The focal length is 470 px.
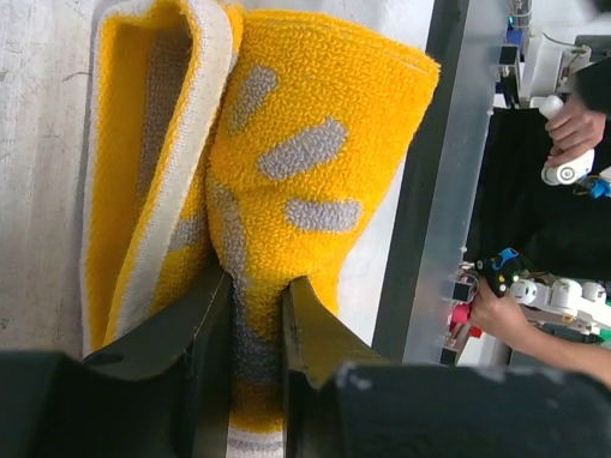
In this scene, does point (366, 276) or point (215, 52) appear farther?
point (366, 276)

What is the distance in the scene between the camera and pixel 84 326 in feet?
0.366

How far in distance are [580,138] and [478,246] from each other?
0.384 m

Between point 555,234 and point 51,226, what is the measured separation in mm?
1110

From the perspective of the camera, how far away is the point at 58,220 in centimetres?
10.0

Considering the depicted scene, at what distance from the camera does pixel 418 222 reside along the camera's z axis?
0.452m

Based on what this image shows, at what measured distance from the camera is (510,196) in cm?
105.6

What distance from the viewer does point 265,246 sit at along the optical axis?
0.117 m

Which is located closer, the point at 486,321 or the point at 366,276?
the point at 366,276

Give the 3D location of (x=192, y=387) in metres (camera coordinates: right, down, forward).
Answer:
(-0.017, 0.023, 0.069)

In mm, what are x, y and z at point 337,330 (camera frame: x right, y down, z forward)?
(6, 19, 92)

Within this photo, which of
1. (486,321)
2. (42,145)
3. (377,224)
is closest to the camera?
(42,145)

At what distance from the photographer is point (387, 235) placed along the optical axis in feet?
1.178

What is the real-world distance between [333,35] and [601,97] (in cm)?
11.7

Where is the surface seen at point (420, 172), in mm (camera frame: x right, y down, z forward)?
(101, -50, 421)

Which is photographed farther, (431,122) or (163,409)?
(431,122)

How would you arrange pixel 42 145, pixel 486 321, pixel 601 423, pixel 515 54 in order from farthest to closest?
pixel 486 321, pixel 515 54, pixel 42 145, pixel 601 423

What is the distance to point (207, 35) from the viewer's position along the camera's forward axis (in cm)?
9.6

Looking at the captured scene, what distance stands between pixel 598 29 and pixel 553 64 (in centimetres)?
132.7

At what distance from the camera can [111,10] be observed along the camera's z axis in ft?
0.328

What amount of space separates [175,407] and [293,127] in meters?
0.071

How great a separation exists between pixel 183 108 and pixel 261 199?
2.9 centimetres

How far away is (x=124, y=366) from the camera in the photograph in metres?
0.068
